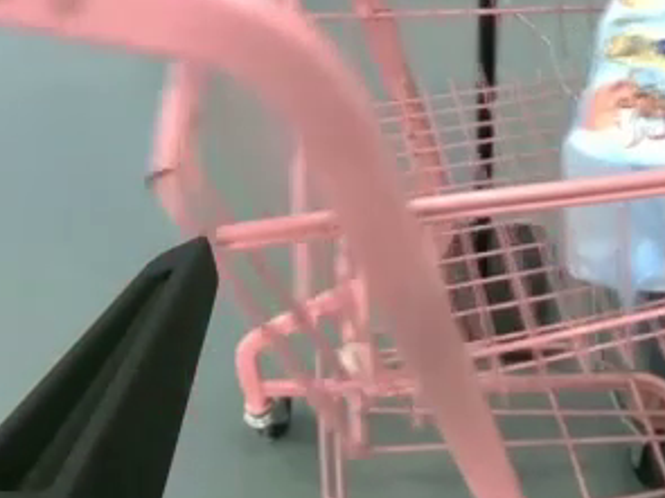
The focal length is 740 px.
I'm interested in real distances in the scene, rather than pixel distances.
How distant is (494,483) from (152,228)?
3.567 ft

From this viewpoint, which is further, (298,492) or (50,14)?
(298,492)

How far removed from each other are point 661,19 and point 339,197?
1.055 feet

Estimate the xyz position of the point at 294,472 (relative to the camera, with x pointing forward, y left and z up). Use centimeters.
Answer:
(97.1, 4.8, -29.2)

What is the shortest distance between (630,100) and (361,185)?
0.220 meters

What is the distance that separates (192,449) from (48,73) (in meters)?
1.107

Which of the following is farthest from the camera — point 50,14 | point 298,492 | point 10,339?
point 10,339

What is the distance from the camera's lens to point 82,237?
1.421 metres

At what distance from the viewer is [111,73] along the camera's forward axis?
1772 mm

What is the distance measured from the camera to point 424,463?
3.089 feet

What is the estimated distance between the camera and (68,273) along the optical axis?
1.361 m

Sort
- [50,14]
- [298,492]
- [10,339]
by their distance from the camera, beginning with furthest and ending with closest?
[10,339] > [298,492] > [50,14]

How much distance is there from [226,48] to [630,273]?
277mm

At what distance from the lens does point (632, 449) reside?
91.6 cm

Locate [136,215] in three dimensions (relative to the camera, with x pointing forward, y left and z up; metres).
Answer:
(1.454, 0.355, 0.059)

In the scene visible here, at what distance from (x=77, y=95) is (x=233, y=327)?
2.725 feet

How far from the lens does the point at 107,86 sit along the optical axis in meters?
1.739

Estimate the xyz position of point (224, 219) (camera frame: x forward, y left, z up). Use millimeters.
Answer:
(306, 42, 11)

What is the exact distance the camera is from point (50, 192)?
151.0 cm

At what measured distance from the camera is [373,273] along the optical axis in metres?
0.296

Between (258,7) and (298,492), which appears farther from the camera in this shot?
(298,492)

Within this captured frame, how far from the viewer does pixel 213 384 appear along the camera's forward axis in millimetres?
1081
